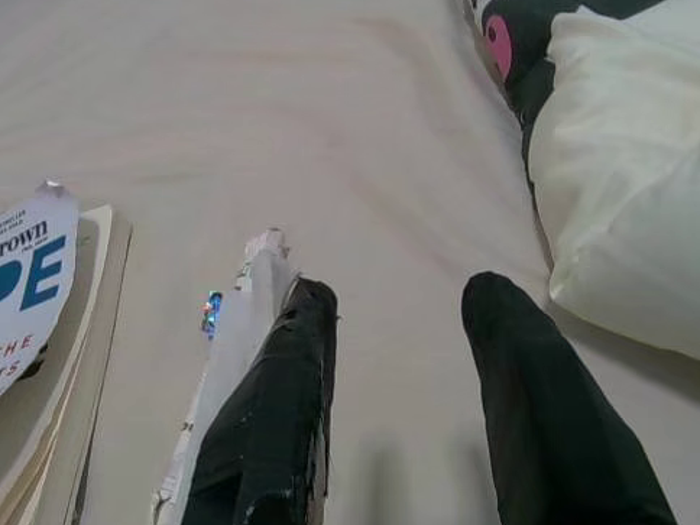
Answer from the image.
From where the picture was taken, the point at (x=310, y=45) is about 0.437 meters away.
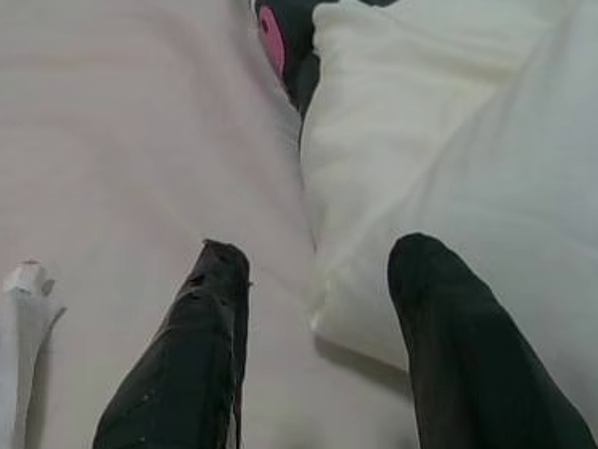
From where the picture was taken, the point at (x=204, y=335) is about 0.079 meters away.
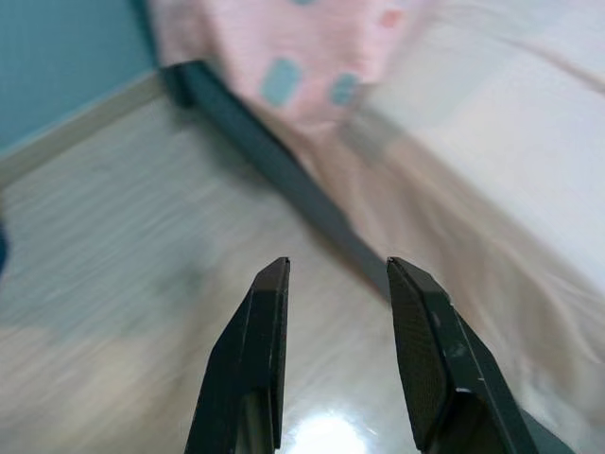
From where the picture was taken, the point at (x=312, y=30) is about 0.344 meters away.
